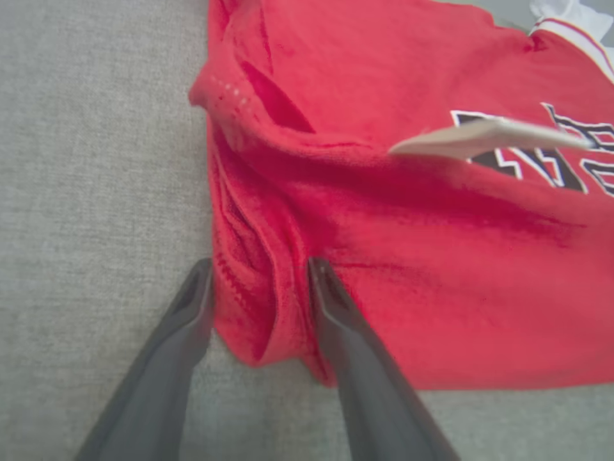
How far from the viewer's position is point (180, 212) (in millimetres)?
97

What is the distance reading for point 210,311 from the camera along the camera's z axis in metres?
0.084

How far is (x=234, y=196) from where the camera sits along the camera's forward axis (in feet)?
0.327

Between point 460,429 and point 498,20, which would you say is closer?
point 460,429

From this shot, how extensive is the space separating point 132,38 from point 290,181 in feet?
0.315

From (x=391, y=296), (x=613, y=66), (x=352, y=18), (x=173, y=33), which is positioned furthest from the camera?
(x=613, y=66)

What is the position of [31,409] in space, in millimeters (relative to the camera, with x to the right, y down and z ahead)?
(-66, 43, 64)

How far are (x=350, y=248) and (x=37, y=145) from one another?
0.108 metres

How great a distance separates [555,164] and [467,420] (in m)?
0.142

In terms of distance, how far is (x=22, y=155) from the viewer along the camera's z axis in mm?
87

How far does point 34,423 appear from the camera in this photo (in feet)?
0.207

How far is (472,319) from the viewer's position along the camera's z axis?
11.7 cm

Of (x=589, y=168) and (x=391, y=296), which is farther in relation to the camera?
(x=589, y=168)

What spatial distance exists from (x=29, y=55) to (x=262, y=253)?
0.115 m

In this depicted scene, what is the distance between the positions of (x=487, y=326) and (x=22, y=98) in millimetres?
183

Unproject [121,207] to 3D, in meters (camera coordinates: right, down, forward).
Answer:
(-0.057, -0.007, 0.091)

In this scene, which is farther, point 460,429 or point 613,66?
point 613,66

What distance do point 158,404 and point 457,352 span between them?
0.098 meters

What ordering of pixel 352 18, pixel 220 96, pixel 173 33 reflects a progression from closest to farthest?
pixel 220 96 → pixel 173 33 → pixel 352 18

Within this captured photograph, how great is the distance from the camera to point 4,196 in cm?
8.0

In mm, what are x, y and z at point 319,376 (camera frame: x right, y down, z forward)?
(4, 44, 92)

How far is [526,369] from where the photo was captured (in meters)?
0.120

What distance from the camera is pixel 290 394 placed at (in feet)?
0.291
